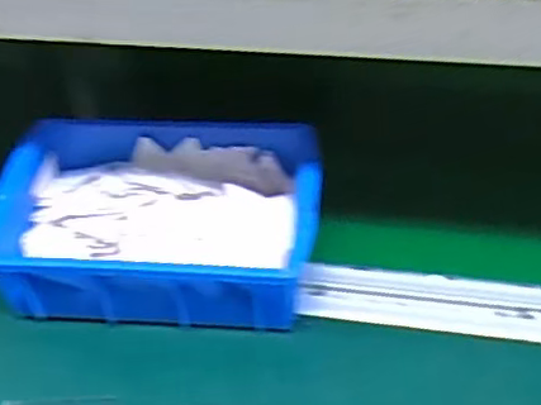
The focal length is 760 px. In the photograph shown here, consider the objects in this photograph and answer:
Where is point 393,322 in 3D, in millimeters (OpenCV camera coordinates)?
(77, 75, 476)

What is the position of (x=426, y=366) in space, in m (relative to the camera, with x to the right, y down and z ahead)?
(0.093, 0.098, 0.453)

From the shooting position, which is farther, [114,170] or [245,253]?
[114,170]

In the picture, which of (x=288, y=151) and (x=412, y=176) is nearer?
(x=288, y=151)

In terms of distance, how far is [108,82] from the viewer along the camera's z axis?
0.897 meters

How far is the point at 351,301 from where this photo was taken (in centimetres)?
48.5

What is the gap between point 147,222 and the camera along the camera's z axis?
478 mm

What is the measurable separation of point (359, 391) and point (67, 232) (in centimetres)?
20.8

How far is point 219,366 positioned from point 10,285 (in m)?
0.138

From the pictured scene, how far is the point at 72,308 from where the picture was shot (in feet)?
1.530

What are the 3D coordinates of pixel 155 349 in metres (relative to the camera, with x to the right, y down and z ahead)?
(-0.072, 0.093, 0.473)

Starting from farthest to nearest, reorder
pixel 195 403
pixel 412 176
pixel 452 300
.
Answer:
pixel 412 176 > pixel 452 300 > pixel 195 403

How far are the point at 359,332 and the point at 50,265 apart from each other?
193mm

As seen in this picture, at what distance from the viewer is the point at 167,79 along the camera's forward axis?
977 mm

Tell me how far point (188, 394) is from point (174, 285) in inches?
2.55

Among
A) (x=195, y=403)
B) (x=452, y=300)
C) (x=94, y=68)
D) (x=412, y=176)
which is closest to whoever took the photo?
(x=195, y=403)

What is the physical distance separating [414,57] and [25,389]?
599 mm

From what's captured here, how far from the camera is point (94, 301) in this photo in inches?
18.11

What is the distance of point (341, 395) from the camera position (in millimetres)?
442

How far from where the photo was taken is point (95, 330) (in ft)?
1.609

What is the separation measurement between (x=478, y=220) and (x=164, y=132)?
1.812 feet

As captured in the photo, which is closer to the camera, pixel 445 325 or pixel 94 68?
pixel 445 325

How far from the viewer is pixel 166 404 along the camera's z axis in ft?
1.446
